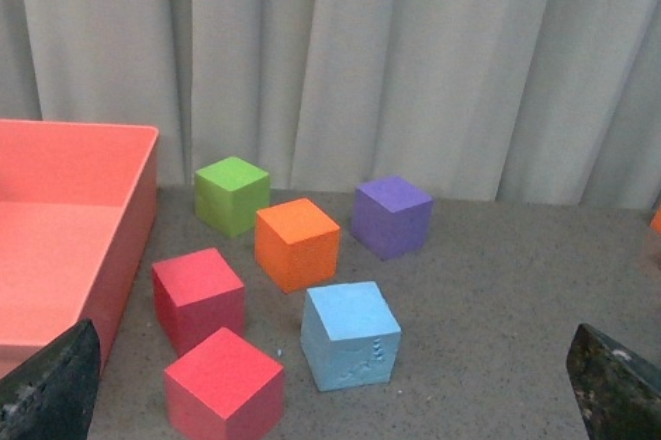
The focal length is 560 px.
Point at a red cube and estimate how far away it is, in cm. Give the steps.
Location: (227, 385)
Opposite edges: (184, 433), (264, 353)
Apparent span = √((264 − 184)² + (433 − 353)²) = 113 px
Real span ≈ 7.9 cm
Distance from the camera = focal length × real span ÷ apparent span = 560 × 7.9 ÷ 113 = 39.2 cm
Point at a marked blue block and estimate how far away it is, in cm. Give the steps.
Location: (352, 329)
Opposite edges: (344, 285), (357, 385)
Apparent span = √((357 − 344)² + (385 − 285)²) = 101 px
Real span ≈ 8.1 cm
Distance from the camera = focal length × real span ÷ apparent span = 560 × 8.1 ÷ 101 = 44.9 cm
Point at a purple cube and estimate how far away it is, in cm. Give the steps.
Location: (393, 210)
Opposite edges: (354, 214), (428, 221)
Apparent span = √((428 − 354)² + (221 − 214)²) = 74 px
Real span ≈ 8.0 cm
Distance from the camera = focal length × real span ÷ apparent span = 560 × 8.0 ÷ 74 = 60.5 cm
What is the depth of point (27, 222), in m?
0.622
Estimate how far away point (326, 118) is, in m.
0.671
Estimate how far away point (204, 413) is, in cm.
37.1
